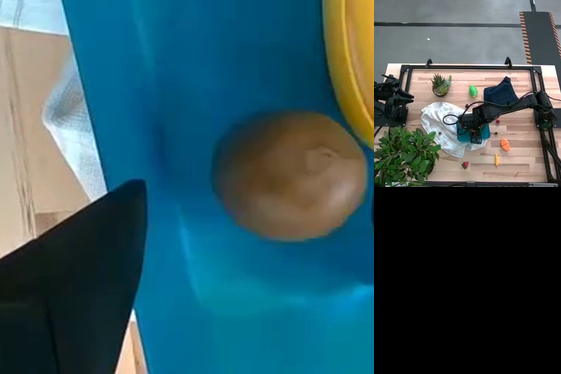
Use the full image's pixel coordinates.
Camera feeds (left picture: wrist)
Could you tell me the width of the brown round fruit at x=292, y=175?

2.0 in

